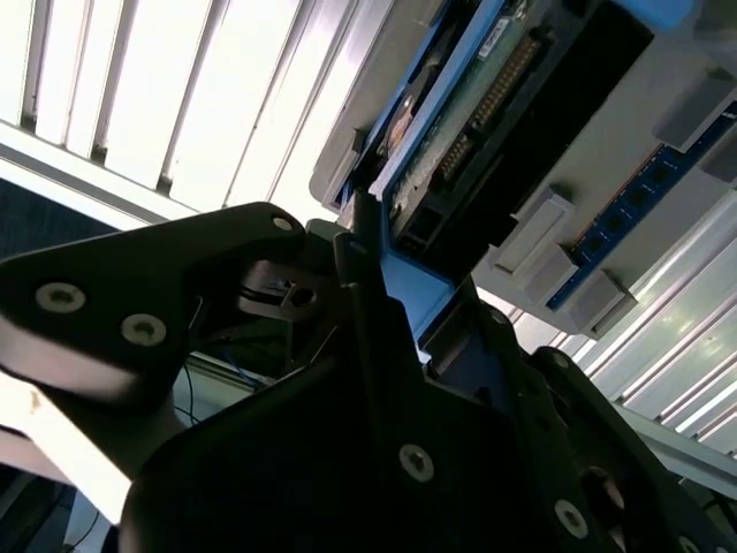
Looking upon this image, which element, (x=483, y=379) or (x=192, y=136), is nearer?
(x=483, y=379)

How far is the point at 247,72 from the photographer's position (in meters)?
0.241

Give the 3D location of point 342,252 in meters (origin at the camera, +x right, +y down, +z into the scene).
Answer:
(-0.006, -0.005, 0.107)

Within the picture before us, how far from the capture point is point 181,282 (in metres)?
0.079

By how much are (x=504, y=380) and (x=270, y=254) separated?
0.057 metres

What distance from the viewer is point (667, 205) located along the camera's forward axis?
0.261 meters

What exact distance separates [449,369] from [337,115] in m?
0.176

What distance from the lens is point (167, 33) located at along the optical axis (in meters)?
0.233

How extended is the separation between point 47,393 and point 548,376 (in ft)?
0.344

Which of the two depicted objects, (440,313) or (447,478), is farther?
(440,313)

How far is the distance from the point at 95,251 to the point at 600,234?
256mm

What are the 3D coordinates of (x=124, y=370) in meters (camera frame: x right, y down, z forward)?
(-0.034, 0.013, 0.063)

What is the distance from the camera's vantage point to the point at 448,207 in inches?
4.49

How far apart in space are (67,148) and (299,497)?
0.932 feet

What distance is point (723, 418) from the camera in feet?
1.148

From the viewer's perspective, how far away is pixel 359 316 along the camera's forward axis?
0.086 meters

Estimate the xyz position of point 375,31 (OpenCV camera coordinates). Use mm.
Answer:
(5, -122, 229)

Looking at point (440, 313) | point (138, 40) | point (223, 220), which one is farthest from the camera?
point (138, 40)

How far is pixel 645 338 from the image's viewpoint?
314 millimetres

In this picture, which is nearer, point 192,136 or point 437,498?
point 437,498

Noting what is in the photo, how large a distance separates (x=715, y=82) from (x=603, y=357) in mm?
185

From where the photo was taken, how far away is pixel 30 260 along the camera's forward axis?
70 millimetres

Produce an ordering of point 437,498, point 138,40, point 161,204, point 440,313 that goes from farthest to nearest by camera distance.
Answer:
point 161,204 > point 138,40 > point 440,313 > point 437,498
